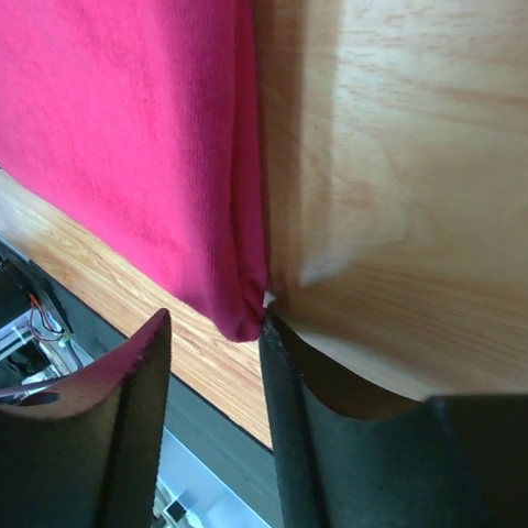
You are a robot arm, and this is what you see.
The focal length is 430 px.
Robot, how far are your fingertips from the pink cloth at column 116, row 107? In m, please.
Around 0.08 m

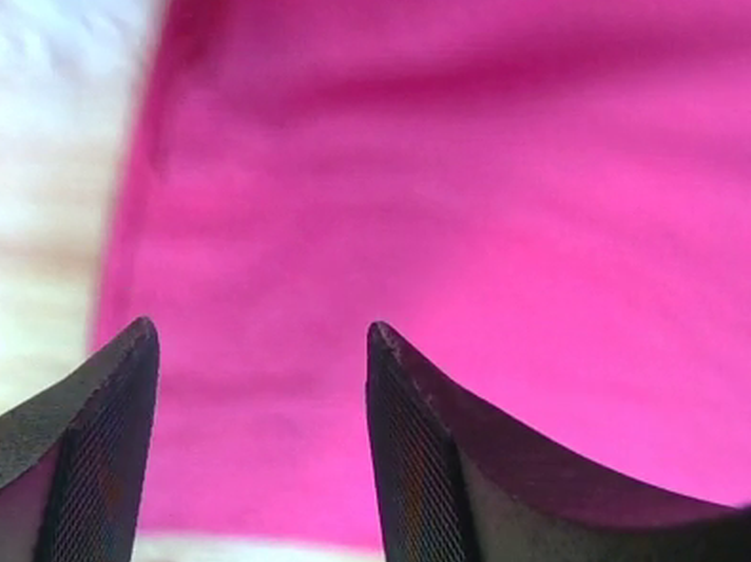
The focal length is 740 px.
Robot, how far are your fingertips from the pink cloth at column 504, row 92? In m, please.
Around 0.09 m

